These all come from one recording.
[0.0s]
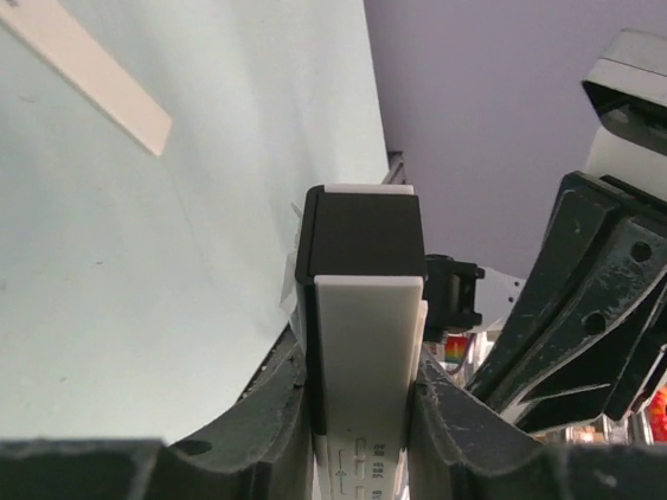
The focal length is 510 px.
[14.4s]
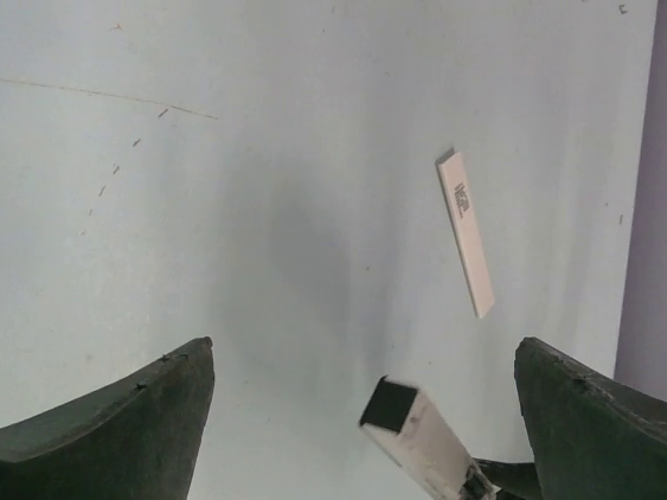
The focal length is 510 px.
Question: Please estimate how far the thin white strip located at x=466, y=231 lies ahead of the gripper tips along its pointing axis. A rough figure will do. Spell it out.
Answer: twenty-three centimetres

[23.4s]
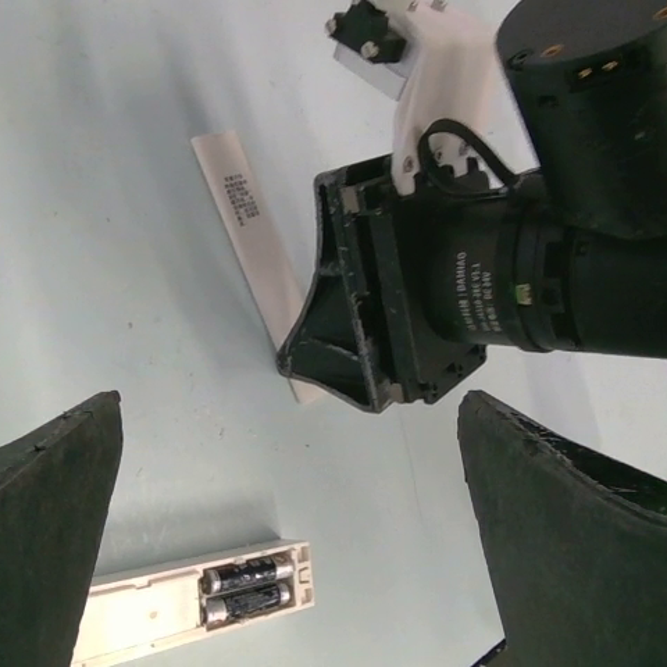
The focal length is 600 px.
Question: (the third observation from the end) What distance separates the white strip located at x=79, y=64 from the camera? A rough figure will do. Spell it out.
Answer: twenty-five centimetres

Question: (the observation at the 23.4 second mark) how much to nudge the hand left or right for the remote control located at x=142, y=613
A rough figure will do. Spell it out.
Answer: left six centimetres

